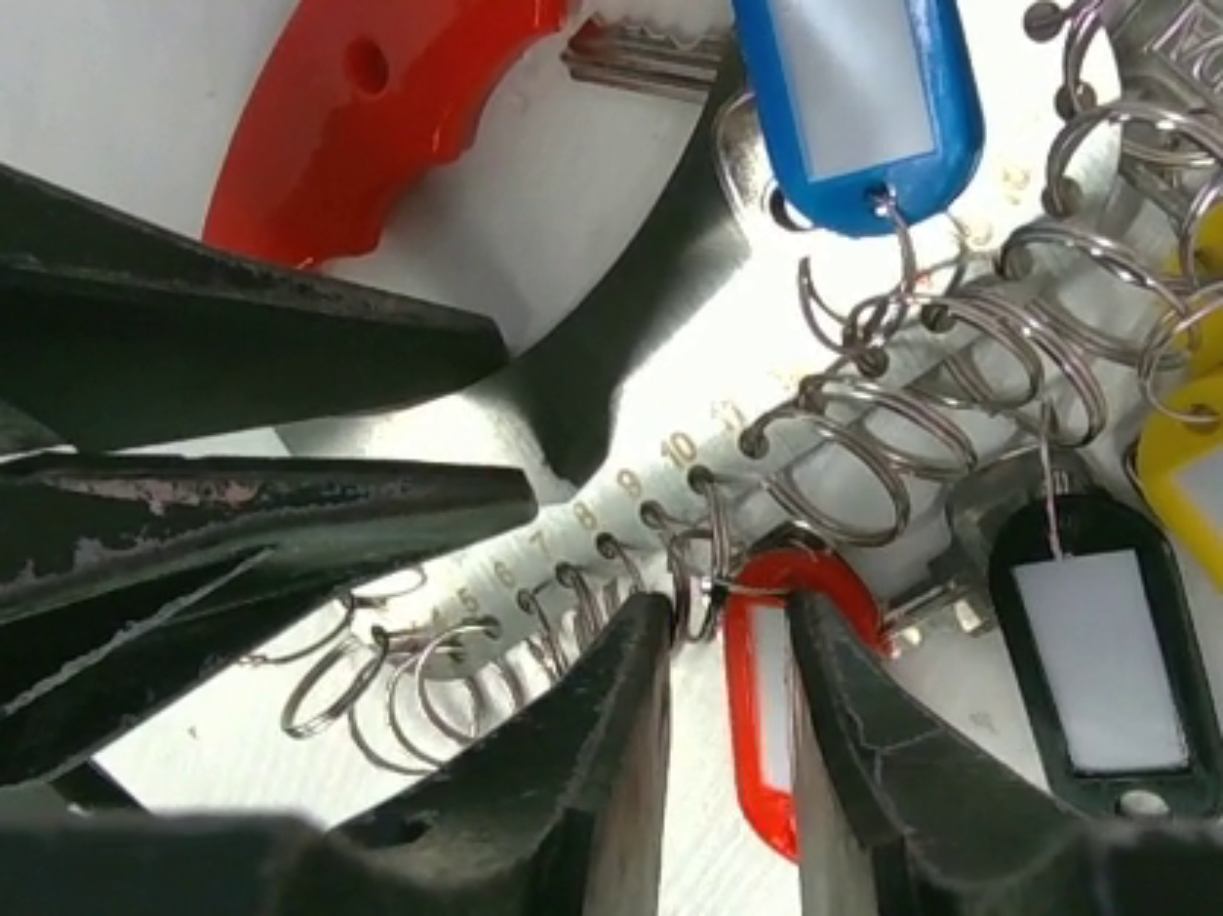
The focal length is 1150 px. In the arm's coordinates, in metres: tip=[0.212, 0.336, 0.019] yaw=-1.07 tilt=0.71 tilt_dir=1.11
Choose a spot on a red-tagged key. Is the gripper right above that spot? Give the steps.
Red-tagged key: pixel (759, 657)
Going straight down, the gripper lands at: (744, 600)
Gap right in the picture ≈ 0.002 m
Gap up in the picture ≈ -0.008 m
Picture right, in the arm's axes = (cos(yaw), sin(yaw)) = (cos(-1.07), sin(-1.07)) = (0.480, -0.877)
Picture up, in the arm's axes = (-sin(yaw), cos(yaw)) = (0.877, 0.480)
Move = gap right × picture right + gap up × picture up = 0.002 × (0.480, -0.877) + (-0.008) × (0.877, 0.480) = (-0.006, -0.006) m
Target = tip + move = (0.212, 0.336) + (-0.006, -0.006) = (0.206, 0.330) m
Distance to move = √((-0.006)² + (-0.006)²) = 0.008 m
Lined up (within 0.02 m)? 0.008 < 0.02, so yes
